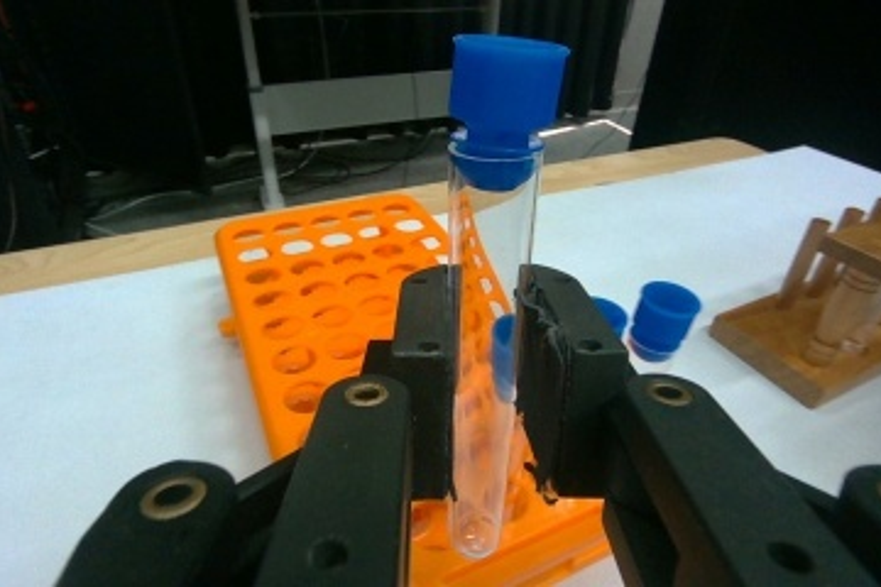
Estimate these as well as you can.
1. For the blue cap seen at <666, 306> to end up at the orange rack seen at <319, 262>, does it shift right or left?
Options: left | right
left
2. Would the blue cap seen at <666, 306> be too wide for fingers opened to 30 mm?
Options: No | Yes
No
3. hey, quick one: if someone slid the blue cap seen at <666, 306> over to the orange rack seen at <319, 262>, would it be getting closer to the camera or farther from it?
Options: farther | closer
farther
